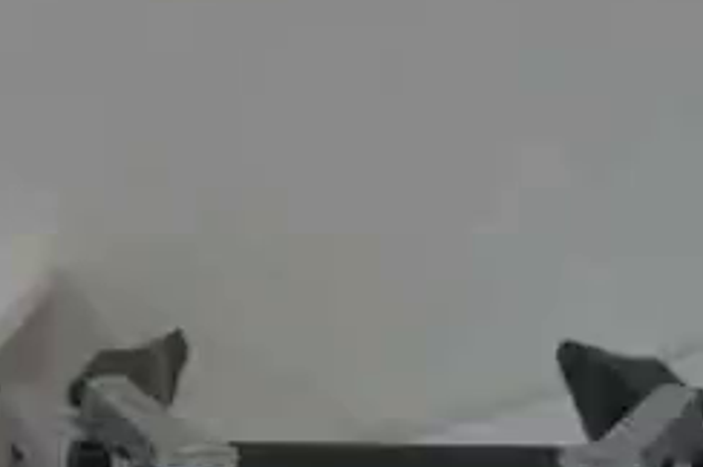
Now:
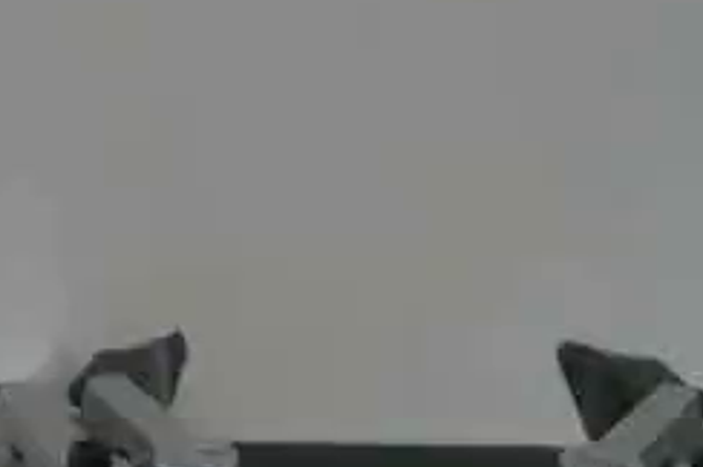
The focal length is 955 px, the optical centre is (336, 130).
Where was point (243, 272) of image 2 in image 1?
[234, 186]
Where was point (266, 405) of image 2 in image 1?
[260, 319]
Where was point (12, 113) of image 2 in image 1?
out of view
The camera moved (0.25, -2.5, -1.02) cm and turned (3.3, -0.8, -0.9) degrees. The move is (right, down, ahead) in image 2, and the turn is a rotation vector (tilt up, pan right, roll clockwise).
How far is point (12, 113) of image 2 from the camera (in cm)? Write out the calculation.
In image 1: out of view, so can't triangulate
Estimated depth: about 67.8 cm
